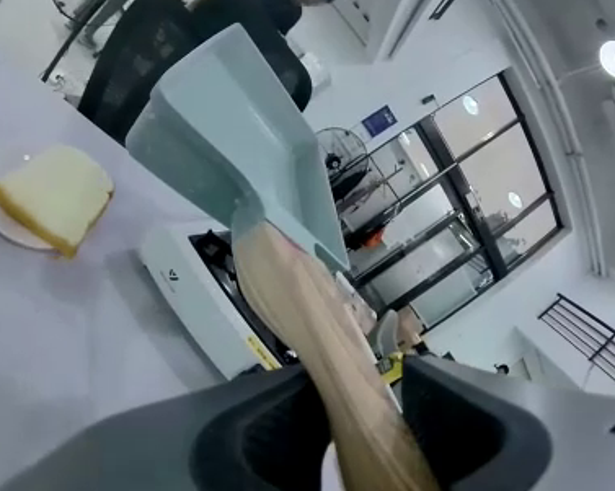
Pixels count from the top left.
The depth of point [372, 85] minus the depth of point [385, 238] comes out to -0.93 metres.
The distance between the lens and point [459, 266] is 3.97 metres.
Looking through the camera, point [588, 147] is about 2.41 metres away.
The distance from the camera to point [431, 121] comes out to 3.22 metres.
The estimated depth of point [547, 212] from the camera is 3.51 metres.
